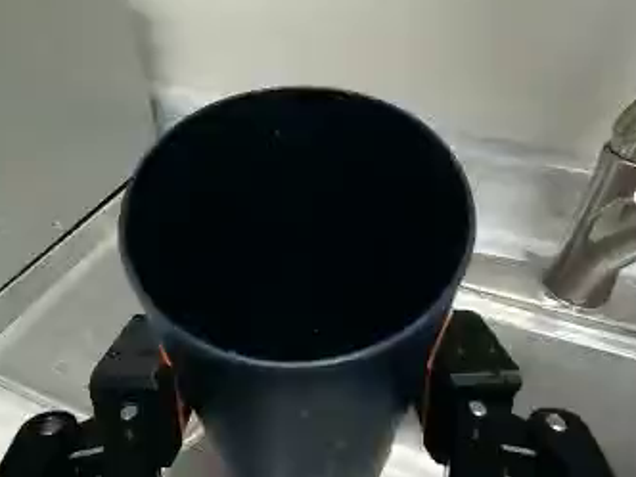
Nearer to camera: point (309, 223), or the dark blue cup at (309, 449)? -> The dark blue cup at (309, 449).
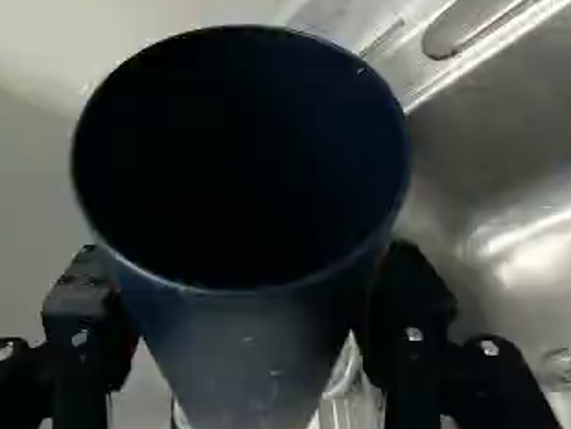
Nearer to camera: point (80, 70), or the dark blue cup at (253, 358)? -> The dark blue cup at (253, 358).
